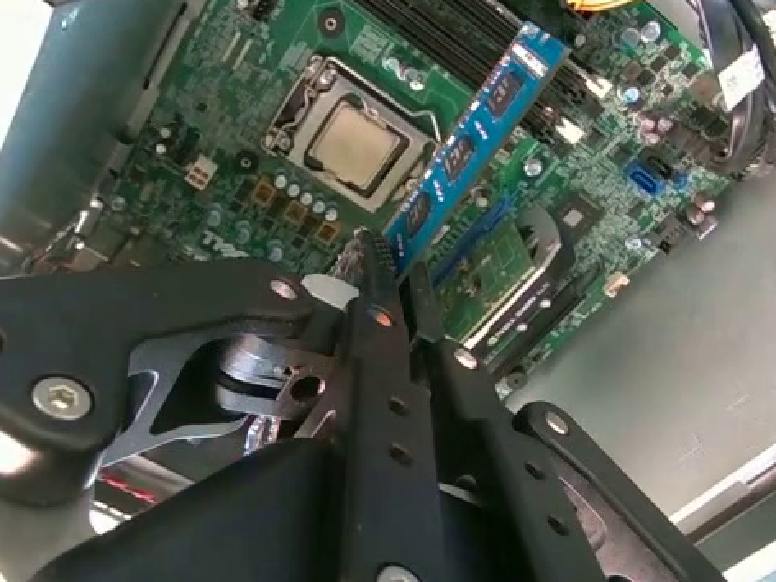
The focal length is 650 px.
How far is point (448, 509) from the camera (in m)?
0.092
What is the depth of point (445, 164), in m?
0.156
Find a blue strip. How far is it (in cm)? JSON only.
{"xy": [519, 79], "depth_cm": 14.2}
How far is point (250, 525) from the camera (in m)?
0.074
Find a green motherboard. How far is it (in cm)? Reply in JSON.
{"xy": [215, 182], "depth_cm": 32.2}
